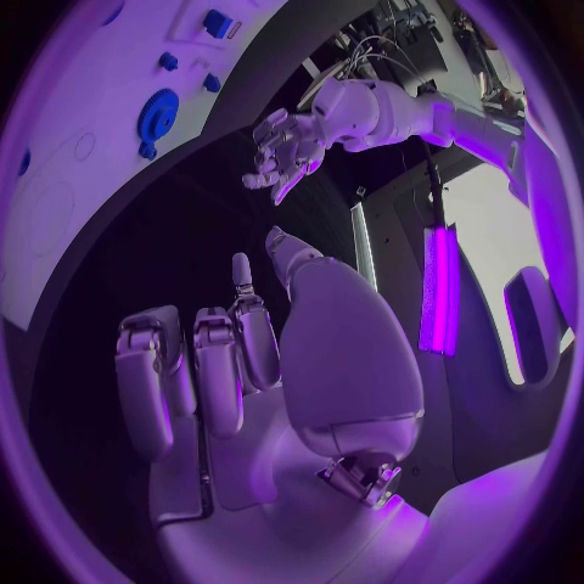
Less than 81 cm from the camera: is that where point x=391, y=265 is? No
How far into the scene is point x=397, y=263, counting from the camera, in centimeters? 160.5 cm, roughly.
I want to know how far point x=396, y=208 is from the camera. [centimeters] It's about 189.4 cm away.
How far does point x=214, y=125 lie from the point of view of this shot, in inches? It's about 11.7 in away.
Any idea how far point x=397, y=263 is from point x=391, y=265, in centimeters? About 7.5 cm, straight-line.
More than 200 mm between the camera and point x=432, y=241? Yes
